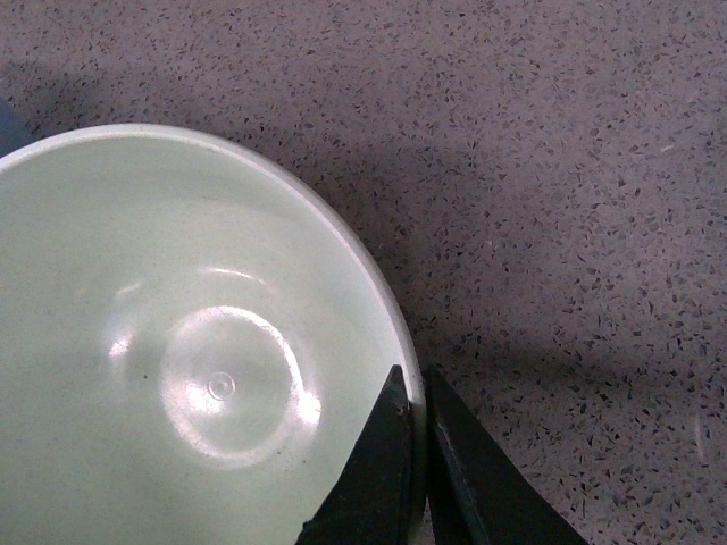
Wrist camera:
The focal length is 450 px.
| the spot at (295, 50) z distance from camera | 19.4 cm. |
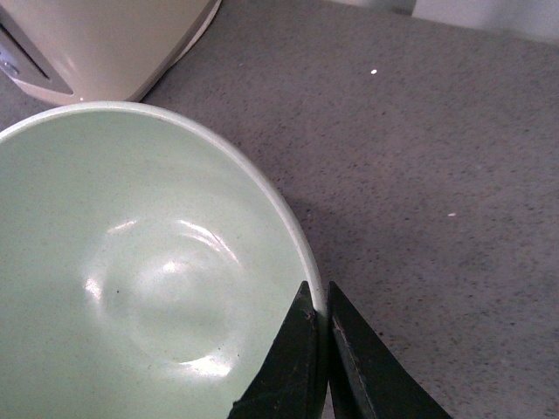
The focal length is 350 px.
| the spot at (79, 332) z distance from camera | 15.0 cm. |
